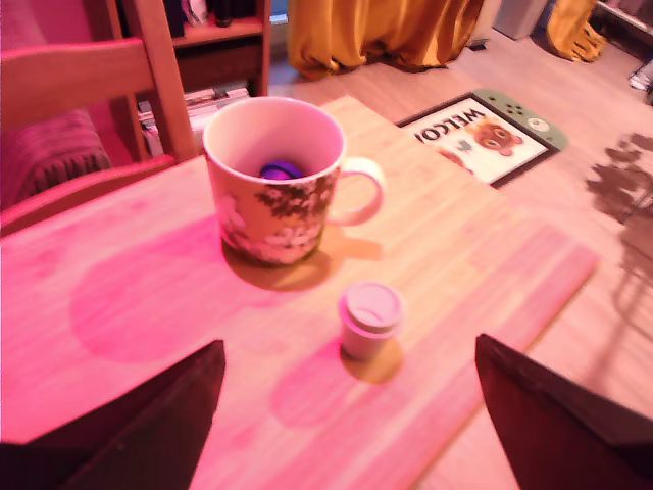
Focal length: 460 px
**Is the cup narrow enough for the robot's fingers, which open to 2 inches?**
no

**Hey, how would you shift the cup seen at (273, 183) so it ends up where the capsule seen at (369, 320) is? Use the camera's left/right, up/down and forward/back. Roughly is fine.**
2 inches to the right, then 3 inches down, then 0 inches back

